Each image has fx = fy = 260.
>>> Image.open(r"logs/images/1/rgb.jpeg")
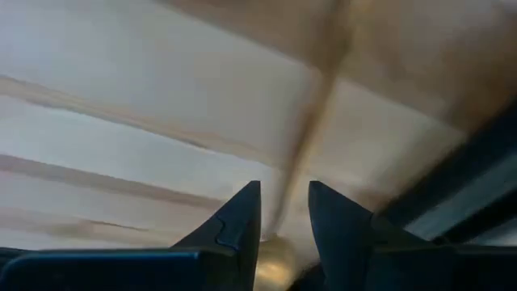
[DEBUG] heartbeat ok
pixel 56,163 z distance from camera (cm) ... 13.0
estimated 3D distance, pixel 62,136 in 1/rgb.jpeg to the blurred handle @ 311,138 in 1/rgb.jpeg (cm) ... 11.4
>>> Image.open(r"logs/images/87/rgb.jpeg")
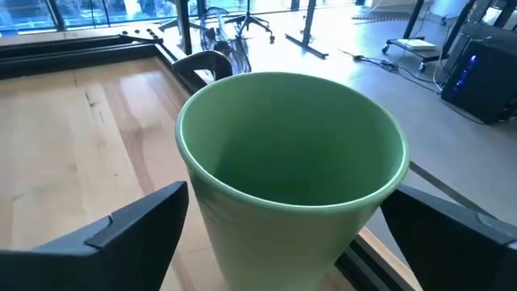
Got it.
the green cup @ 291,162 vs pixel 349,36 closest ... green cup @ 291,162
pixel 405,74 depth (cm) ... 260.7
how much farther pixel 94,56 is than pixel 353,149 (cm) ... 27.9
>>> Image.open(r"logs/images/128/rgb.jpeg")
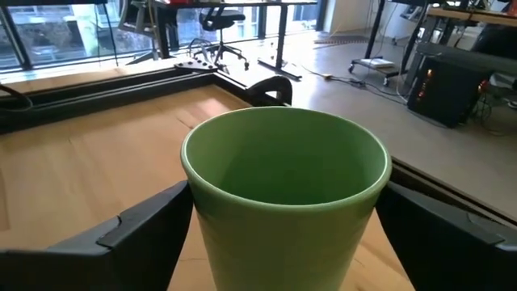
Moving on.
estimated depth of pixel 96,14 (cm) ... 279.7
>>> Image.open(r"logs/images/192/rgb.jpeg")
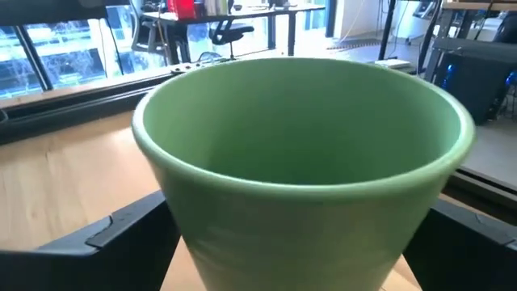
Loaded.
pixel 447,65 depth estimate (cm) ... 217.7
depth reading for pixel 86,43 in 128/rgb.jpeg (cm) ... 291.5
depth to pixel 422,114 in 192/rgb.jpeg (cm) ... 8.1
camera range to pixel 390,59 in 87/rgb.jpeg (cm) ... 282.4
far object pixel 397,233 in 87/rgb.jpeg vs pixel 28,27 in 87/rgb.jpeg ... pixel 28,27 in 87/rgb.jpeg
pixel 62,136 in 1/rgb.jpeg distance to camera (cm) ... 11.8
